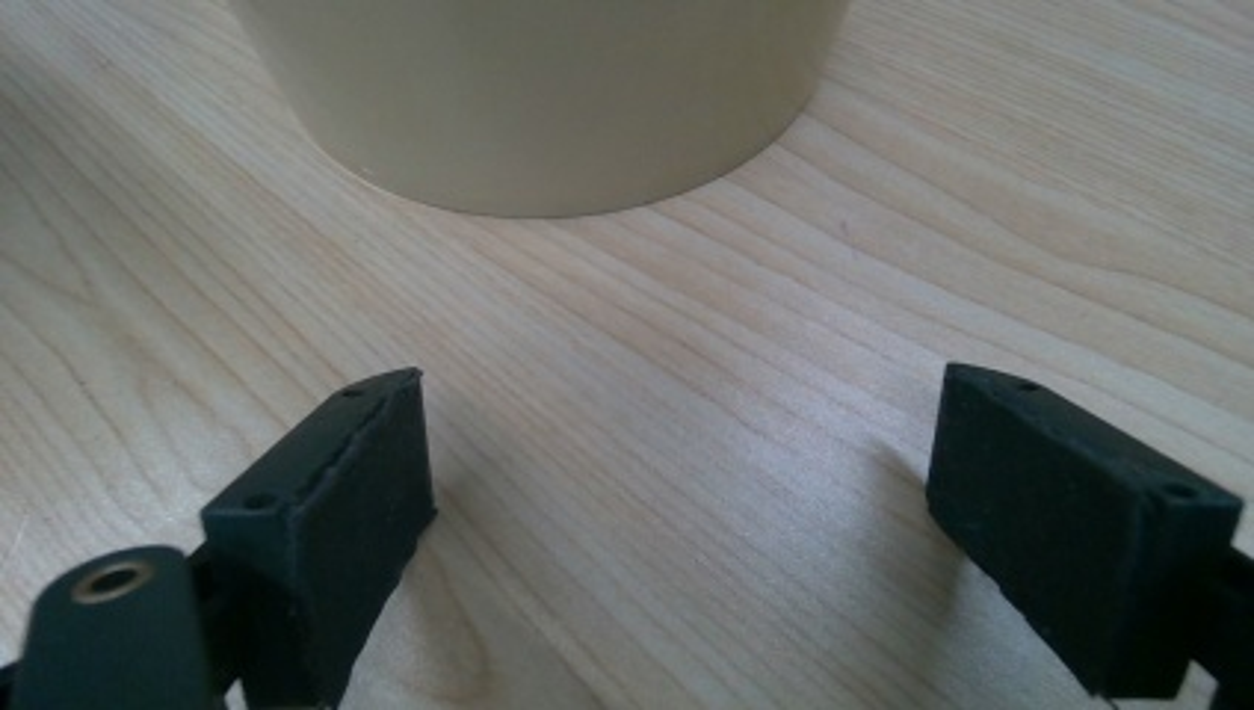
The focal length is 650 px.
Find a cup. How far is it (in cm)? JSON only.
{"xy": [504, 107], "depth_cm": 10.7}
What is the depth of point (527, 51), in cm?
9.8
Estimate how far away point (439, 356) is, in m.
0.115
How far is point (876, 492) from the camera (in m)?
0.104
